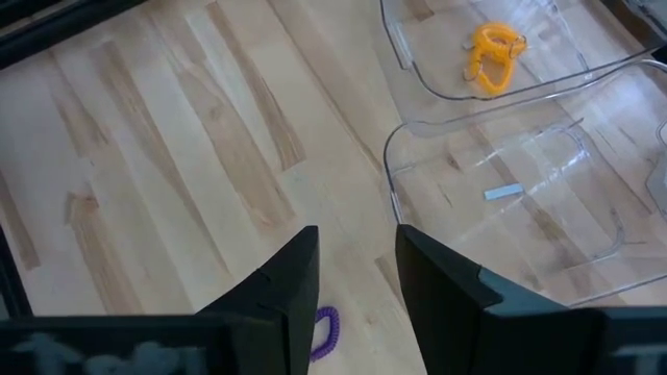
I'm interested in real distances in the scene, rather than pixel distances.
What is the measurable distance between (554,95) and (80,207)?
54.0cm

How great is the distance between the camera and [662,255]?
0.34 m

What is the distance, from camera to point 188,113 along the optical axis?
0.38 meters

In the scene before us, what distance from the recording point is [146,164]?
36.9 cm

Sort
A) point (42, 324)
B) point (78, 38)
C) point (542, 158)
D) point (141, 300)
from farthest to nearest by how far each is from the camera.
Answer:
point (78, 38) → point (542, 158) → point (141, 300) → point (42, 324)

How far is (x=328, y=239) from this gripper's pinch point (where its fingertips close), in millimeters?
243

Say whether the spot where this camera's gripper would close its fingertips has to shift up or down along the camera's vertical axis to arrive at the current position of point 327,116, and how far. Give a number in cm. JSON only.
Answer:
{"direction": "up", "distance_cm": 9.7}

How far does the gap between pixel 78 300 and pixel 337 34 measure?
0.40 m

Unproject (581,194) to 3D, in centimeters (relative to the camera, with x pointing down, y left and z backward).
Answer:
(0.8, -26.6, -35.7)

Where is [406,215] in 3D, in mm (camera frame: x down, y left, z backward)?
(30, -78, -354)

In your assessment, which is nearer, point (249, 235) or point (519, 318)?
point (519, 318)

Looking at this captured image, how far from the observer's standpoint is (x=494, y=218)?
35.2 centimetres

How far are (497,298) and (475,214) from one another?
1.030 feet

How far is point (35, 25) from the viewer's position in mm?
394

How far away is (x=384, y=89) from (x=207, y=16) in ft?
0.77

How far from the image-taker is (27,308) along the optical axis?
1.100ft

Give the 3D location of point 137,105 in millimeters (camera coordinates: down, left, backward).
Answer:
(-92, 224, -385)

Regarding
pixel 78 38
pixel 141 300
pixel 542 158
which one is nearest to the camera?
pixel 141 300

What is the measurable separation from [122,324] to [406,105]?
378mm

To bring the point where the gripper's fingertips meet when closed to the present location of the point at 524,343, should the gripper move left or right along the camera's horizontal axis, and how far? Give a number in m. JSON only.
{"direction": "right", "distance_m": 0.018}

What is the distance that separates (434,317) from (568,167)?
0.37 metres

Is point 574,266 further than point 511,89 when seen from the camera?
No

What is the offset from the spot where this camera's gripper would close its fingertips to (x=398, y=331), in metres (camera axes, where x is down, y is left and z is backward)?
(0.123, -0.054, -0.219)

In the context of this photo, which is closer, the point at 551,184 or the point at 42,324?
the point at 42,324

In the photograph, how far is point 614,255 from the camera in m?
0.34

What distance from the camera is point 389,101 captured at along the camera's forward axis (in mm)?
384

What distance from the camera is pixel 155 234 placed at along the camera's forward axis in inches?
13.82
